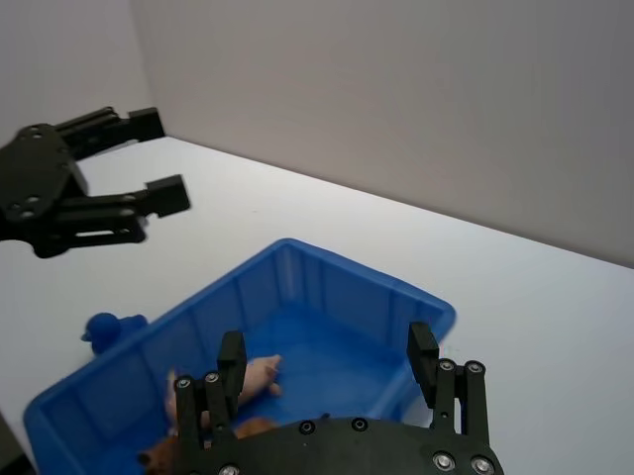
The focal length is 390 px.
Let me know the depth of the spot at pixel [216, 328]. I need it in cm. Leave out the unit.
33.0

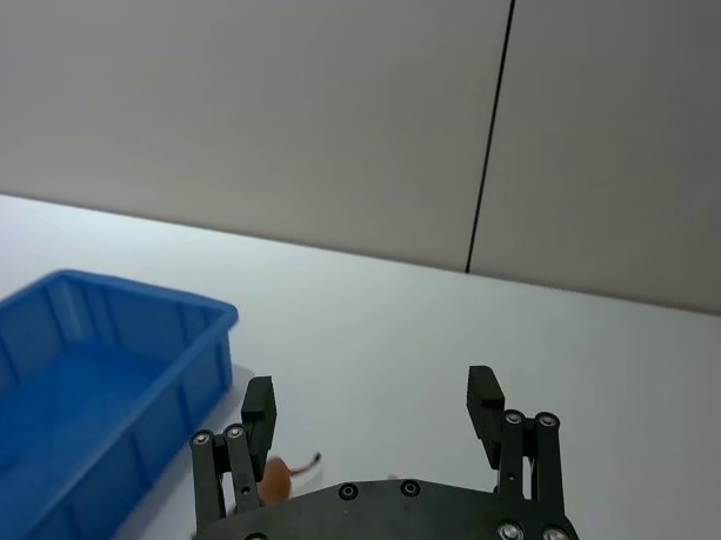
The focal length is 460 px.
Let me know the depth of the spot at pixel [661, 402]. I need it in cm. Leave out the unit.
38.0

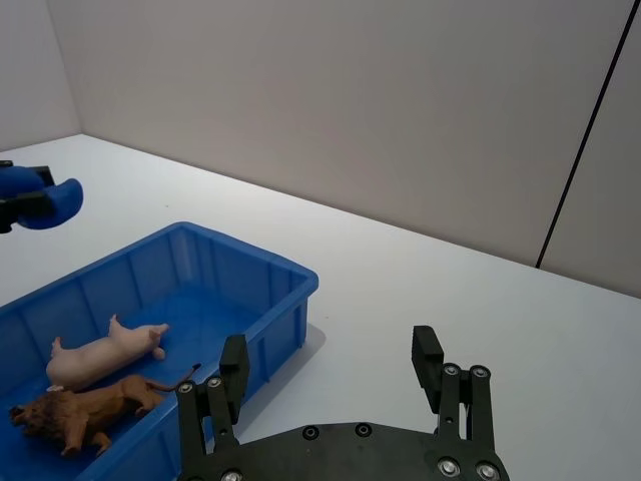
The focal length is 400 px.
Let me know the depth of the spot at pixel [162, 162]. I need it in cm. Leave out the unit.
75.1

